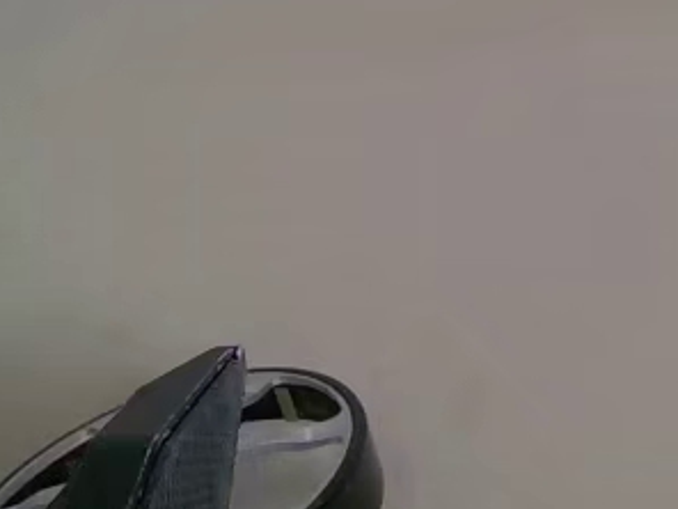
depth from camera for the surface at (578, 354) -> 22.4 cm.
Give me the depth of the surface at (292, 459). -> 17.4 cm.
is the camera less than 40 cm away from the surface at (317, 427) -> Yep.
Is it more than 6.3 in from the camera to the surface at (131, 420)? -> Nope.
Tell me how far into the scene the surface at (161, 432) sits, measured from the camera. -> 8.5 cm.
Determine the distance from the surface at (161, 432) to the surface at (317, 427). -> 9.5 cm.
